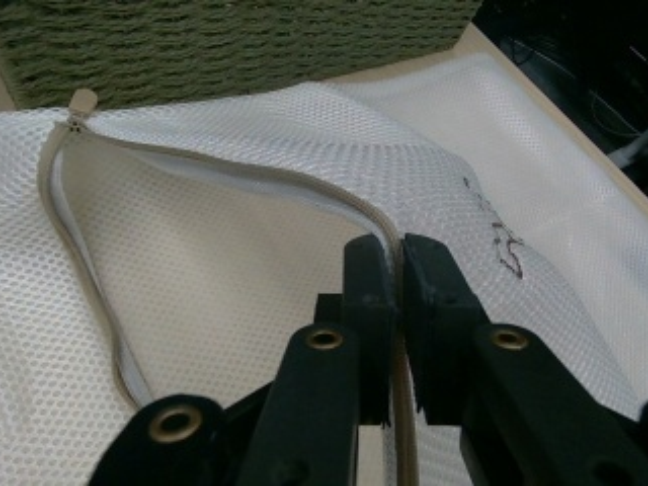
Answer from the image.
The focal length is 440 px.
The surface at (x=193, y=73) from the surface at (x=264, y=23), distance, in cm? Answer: 5.8
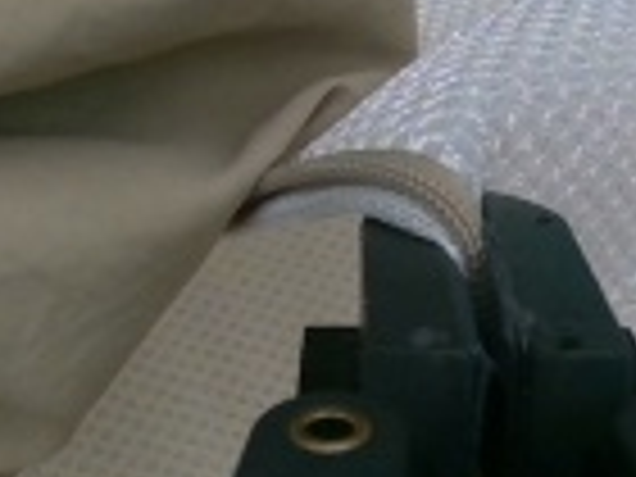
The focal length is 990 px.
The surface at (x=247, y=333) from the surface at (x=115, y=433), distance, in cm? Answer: 3.4
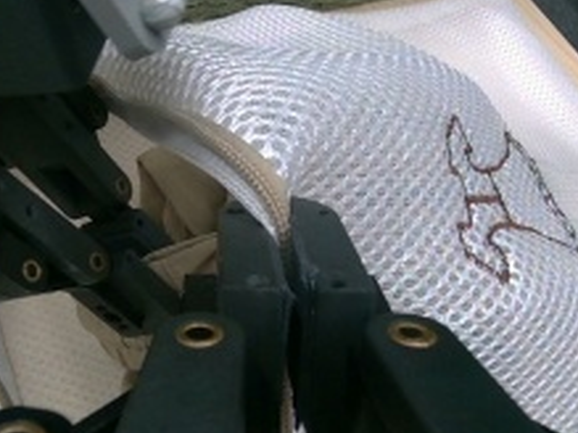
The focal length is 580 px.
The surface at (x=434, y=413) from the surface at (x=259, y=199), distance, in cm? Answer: 6.6
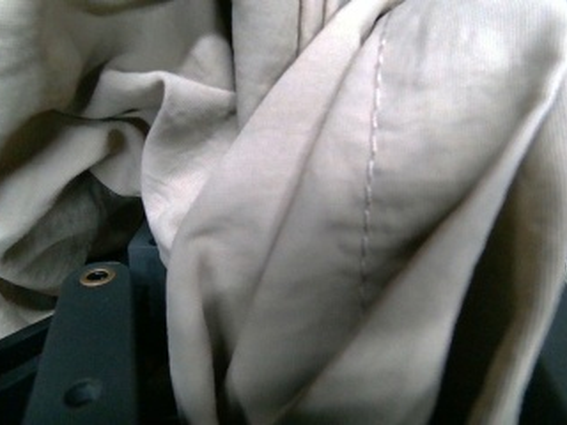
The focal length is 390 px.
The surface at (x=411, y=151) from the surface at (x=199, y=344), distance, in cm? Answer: 4.8
